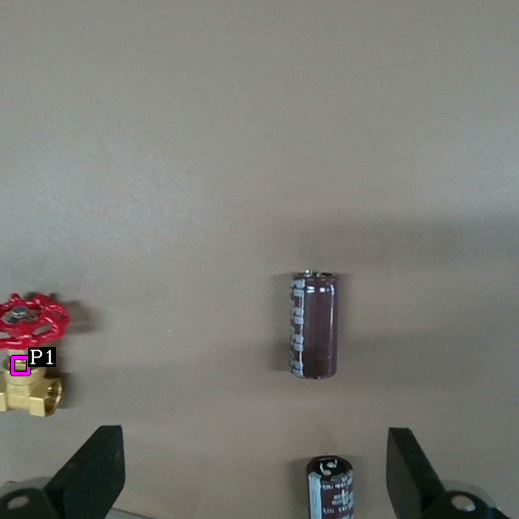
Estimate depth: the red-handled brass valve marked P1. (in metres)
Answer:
0.266 m
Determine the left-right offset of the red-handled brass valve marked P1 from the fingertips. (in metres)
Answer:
Left: 0.147 m
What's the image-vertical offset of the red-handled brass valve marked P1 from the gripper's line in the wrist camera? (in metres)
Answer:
Up: 0.003 m
